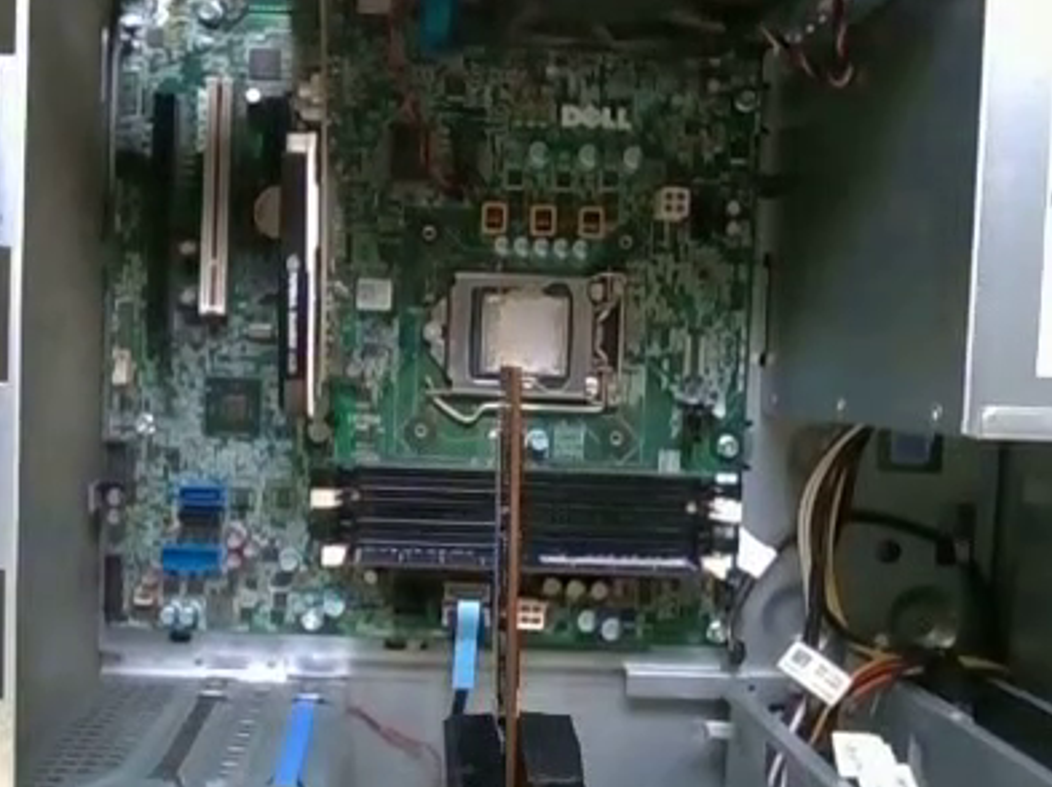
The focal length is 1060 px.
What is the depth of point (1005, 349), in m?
0.27
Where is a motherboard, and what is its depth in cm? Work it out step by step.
Pixel: (523, 207)
Opposite edges: (108, 309), (747, 338)
Span in pixels = sqrt((747 - 108)**2 + (338 - 309)**2) = 640 px
Physical span ~ 24.5 cm
Distance = focal length * physical span / span in pixels = 1060 * 24.5 / 640 = 40.6 cm
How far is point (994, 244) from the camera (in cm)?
26.4
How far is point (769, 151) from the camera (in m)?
0.41
